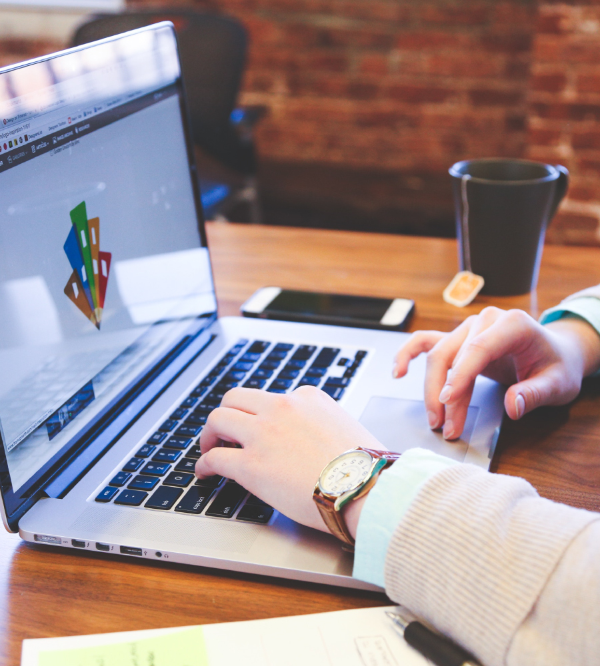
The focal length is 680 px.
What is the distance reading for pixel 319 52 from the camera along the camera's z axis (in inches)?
106

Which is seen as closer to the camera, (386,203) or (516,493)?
(516,493)

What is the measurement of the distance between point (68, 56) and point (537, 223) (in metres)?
0.57

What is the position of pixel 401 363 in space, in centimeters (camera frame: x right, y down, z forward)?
(10, 3, 66)

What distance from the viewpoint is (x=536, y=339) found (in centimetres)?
61

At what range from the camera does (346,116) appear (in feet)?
9.09

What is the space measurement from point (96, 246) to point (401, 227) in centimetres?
207

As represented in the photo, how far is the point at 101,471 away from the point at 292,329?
315 millimetres

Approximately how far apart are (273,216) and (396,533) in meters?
2.39

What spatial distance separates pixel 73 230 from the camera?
57 cm

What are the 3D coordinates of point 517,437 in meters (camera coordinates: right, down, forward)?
(0.20, 0.09, 0.61)

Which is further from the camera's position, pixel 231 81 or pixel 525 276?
pixel 231 81

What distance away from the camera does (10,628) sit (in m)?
0.44

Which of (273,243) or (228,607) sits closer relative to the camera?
(228,607)

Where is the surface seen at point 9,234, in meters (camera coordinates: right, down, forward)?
(-0.21, -0.07, 0.50)

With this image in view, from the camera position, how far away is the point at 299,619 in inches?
16.9

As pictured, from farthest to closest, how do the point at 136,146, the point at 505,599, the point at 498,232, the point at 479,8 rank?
the point at 479,8 → the point at 498,232 → the point at 136,146 → the point at 505,599

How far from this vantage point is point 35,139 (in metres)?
0.52

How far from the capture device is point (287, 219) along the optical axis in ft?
8.91

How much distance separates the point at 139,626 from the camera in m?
0.43

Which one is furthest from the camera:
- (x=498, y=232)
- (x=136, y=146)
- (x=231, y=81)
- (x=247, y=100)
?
(x=247, y=100)

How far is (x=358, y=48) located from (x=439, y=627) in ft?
8.45

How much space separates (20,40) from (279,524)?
327 centimetres
